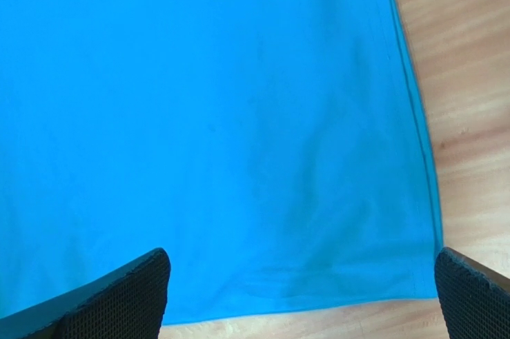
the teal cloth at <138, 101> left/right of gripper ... left
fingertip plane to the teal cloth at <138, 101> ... 20.2 centimetres
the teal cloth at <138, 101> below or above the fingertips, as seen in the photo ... above
